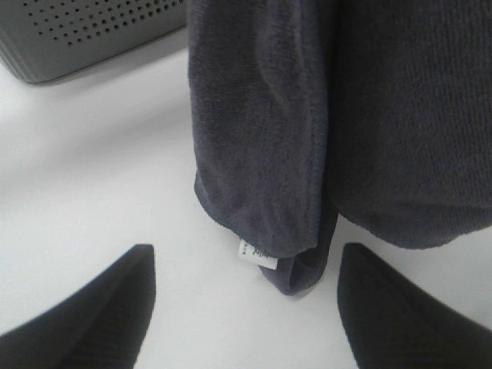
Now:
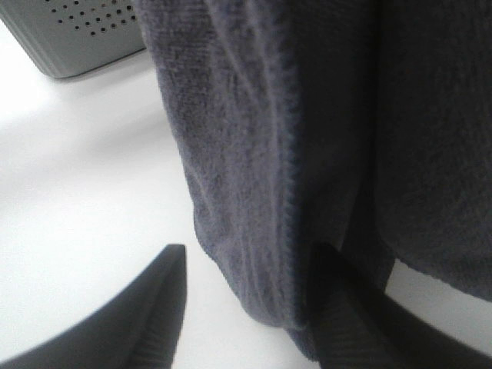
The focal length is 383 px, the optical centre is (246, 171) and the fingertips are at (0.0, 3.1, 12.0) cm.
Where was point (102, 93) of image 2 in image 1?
[78, 96]
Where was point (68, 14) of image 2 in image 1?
[48, 26]
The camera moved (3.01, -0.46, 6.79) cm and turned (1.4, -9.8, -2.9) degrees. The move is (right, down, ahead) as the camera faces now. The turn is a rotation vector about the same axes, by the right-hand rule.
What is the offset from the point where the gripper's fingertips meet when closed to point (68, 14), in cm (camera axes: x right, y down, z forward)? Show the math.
Match in image 1: (48, 26)
Lens distortion: small
Without the rotation = (48, 26) rotated by (-1.4, 9.8, 2.9) degrees = (133, 38)
Parallax in x = 133 - 68 = 65 px
Pixels from centre = 133 - 246 = -113 px
Depth = (focal length · move right - pixels from centre · move ahead) / parallax = (383 · 3.01 - (-113) · 6.79) / 65 = (1152.83 - (-767.27)) / 65 = 1920.1 / 65 = 29.5 cm
Right of the camera ≈ -13.5 cm
Down from the camera ≈ -11.9 cm
From the fingertips = (right, down, depth) - fingertips = (-13.5, -11.9, 29.5) - (0.0, 3.1, 12.0) = (-13.5, -15.0, 17.5) cm
Between the fingers? no
